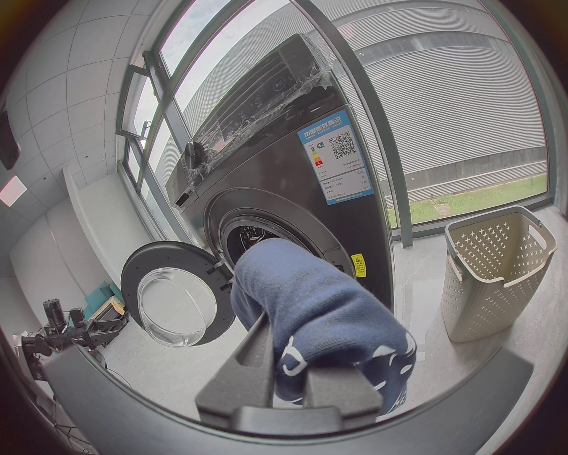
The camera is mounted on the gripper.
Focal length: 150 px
### closest to cam between the point at (295, 110) and the point at (164, 294)?
The point at (295, 110)

### I want to know how far the point at (315, 243) is from the camera. In centimeters, please.
28.2cm

### What is the distance between the camera and the point at (368, 217) in centimeters?
19.9cm

### Depth of the point at (187, 335) from the viewer in centimeters?
45.2cm

